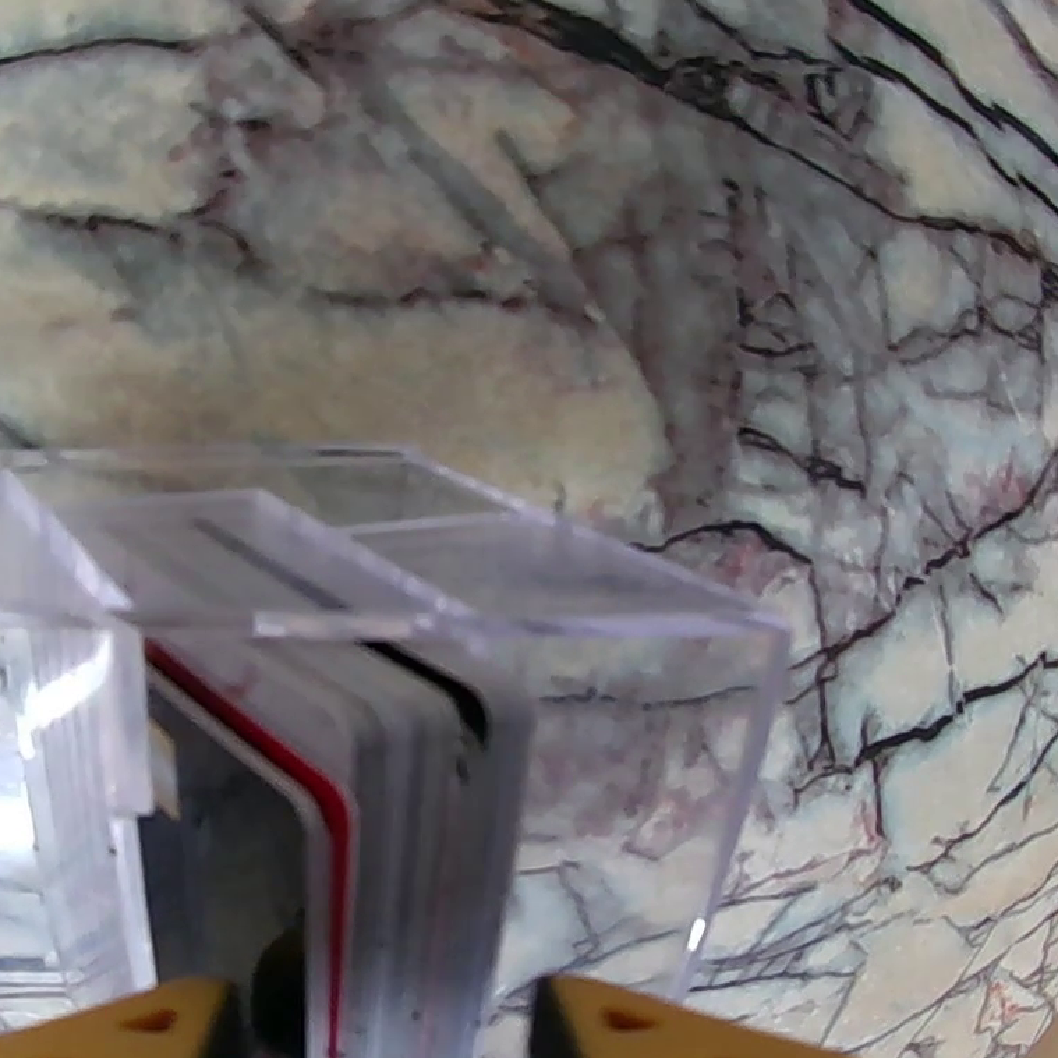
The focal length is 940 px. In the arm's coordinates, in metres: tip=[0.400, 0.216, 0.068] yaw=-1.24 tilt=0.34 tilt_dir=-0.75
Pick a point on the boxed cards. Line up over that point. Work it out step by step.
Boxed cards: pixel (417, 764)
Going straight down, the gripper lands at: (418, 945)
Offset right in the picture ≈ -0.001 m
Offset up in the picture ≈ 0.028 m
Picture right, in the arm's axes = (cos(yaw), sin(yaw)) = (cos(-1.24), sin(-1.24)) = (0.325, -0.946)
Picture up, in the arm's axes = (-sin(yaw), cos(yaw)) = (0.946, 0.325)
Move = offset right × picture right + offset up × picture up = -0.001 × (0.325, -0.946) + 0.028 × (0.946, 0.325) = (0.026, 0.010) m
New position = tip + move = (0.400, 0.216) + (0.026, 0.010) = (0.426, 0.226) m
Length of the move = √(0.026² + 0.010²) = 0.028 m
Already lined up (within 0.02 m)? 0.028 ≥ 0.02, so no
